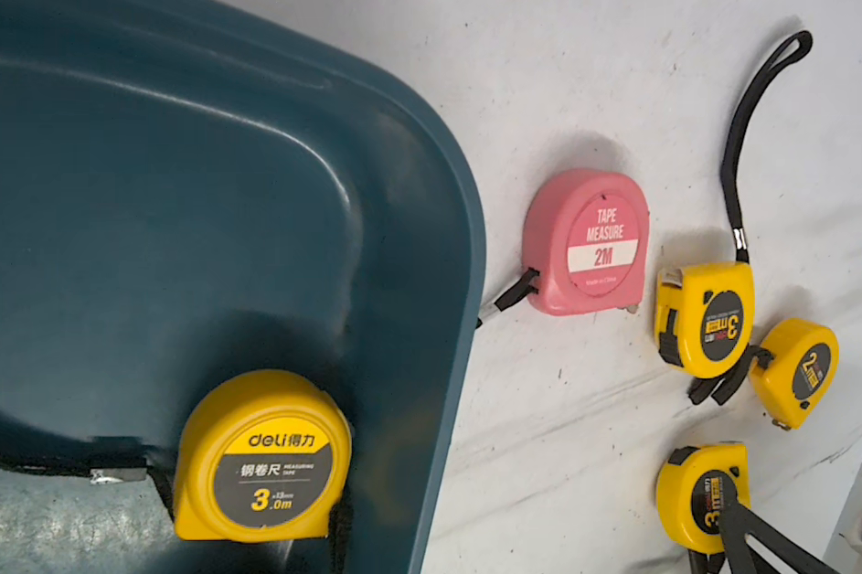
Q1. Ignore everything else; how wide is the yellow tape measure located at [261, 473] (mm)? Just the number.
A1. 56

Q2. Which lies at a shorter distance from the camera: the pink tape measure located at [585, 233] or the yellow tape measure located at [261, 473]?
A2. yellow tape measure

